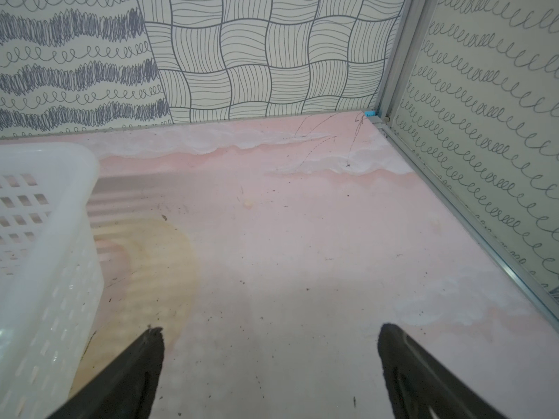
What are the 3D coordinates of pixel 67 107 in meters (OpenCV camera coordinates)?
(-0.338, -0.152, 0.354)

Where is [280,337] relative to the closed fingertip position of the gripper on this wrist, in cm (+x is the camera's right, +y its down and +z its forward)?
(0.4, 3.9, 7.9)

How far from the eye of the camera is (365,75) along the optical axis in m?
0.42

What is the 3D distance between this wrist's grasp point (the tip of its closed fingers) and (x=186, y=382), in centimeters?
10.1

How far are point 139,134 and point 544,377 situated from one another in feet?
1.59

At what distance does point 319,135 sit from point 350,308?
0.817ft

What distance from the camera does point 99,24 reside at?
297 mm

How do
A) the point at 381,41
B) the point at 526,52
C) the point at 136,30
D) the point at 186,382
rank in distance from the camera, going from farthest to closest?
the point at 381,41 → the point at 136,30 → the point at 526,52 → the point at 186,382

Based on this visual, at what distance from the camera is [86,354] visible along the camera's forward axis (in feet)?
0.53

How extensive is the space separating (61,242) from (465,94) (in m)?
0.44

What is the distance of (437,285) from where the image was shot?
209mm

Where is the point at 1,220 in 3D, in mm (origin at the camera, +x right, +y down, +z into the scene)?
(-211, 8, 167)

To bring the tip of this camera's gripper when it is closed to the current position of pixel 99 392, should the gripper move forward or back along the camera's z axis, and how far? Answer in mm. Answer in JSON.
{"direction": "back", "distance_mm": 31}

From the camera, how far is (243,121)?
1.265 feet

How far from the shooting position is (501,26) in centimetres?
26.9

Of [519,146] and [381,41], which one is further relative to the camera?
[381,41]

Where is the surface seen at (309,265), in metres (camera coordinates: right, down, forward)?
(0.027, 0.047, 0.215)

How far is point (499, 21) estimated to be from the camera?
270mm

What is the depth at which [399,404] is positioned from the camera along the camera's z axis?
0.08 meters

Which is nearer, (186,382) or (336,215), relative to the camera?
(186,382)

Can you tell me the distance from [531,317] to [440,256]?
0.07 m

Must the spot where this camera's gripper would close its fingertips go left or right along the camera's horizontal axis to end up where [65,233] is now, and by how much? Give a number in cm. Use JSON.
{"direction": "left", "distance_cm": 9.4}

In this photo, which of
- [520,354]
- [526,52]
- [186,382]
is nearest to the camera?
[186,382]

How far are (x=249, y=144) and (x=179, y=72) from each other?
0.512 ft

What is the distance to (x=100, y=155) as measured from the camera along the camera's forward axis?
12.26 inches

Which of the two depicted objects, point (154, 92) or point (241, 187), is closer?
point (241, 187)

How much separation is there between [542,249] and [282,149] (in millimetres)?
309
